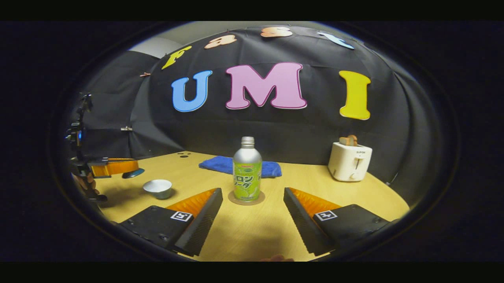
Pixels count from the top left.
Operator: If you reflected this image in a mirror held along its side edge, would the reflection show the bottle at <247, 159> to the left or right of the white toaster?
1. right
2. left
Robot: 1. right
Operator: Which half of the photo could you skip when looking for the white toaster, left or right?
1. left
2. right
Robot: 1. left
